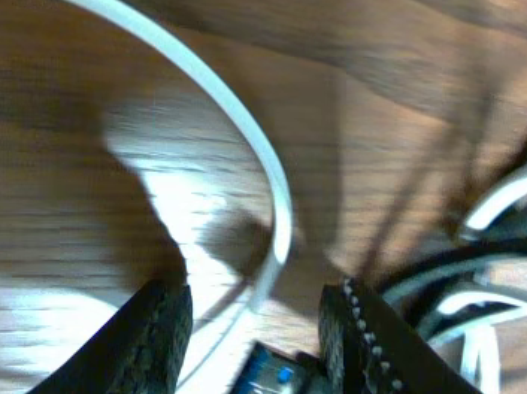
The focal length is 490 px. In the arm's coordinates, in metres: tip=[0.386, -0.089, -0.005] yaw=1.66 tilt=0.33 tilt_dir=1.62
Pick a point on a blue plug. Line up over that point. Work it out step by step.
Blue plug: pixel (273, 381)
Spot straight below the gripper: (240, 287)
Error right in the picture ≈ 0.007 m
Error up in the picture ≈ -0.030 m
Picture right, in the arm's axes = (cos(yaw), sin(yaw)) = (cos(1.66), sin(1.66)) = (-0.089, 0.996)
Picture up, in the arm's axes = (-sin(yaw), cos(yaw)) = (-0.996, -0.089)
Move = error right × picture right + error up × picture up = 0.007 × (-0.089, 0.996) + (-0.030) × (-0.996, -0.089) = (0.029, 0.010) m
Goal = tip + move = (0.386, -0.089) + (0.029, 0.010) = (0.415, -0.079) m
Length of the move = √(0.029² + 0.010²) = 0.031 m
Lined up before moving (within 0.02 m)? 0.031 ≥ 0.02, so no
